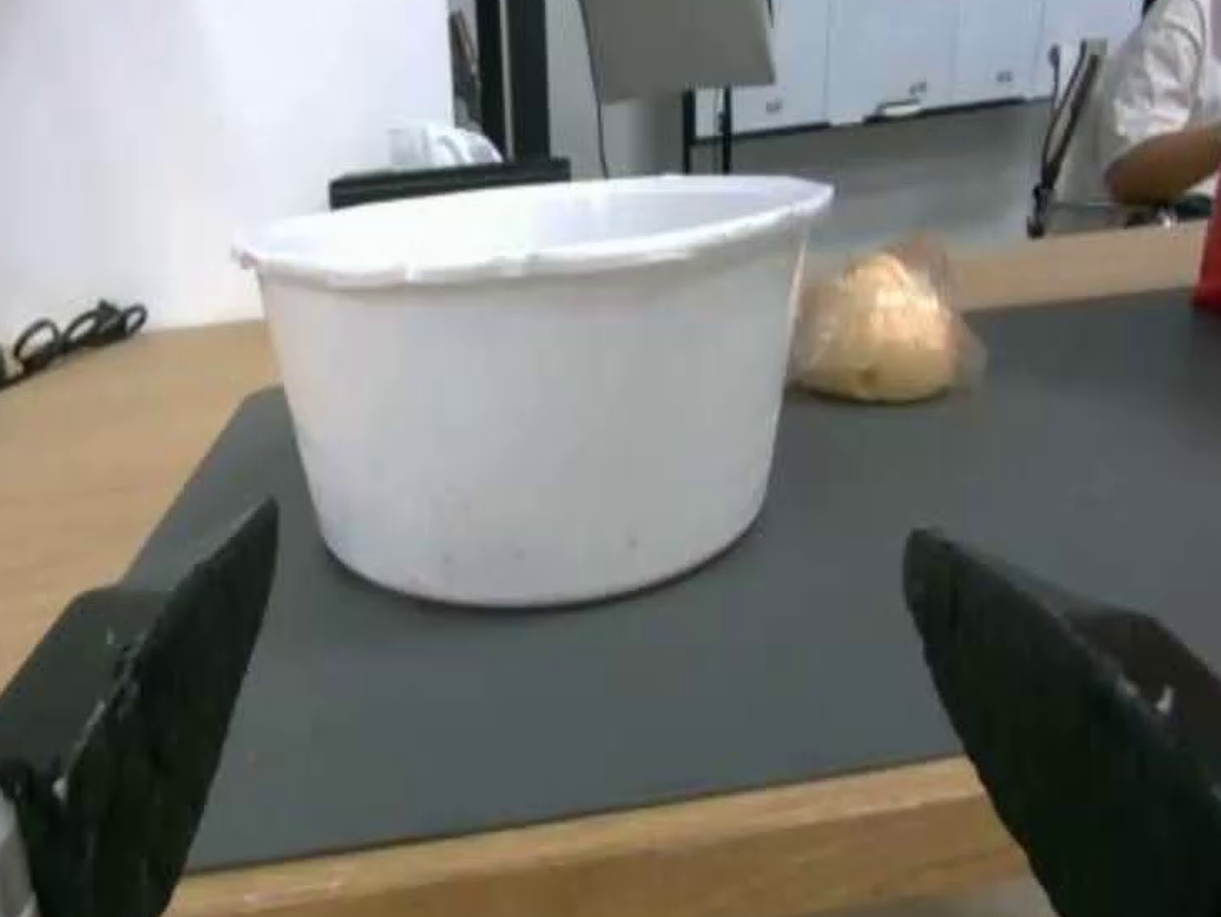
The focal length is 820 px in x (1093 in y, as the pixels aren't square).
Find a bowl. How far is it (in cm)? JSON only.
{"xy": [537, 380], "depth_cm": 24.1}
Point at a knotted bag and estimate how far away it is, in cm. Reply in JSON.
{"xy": [880, 327], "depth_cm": 41.6}
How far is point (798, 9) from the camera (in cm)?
266.3
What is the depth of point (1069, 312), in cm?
56.5
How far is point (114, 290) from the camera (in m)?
0.76
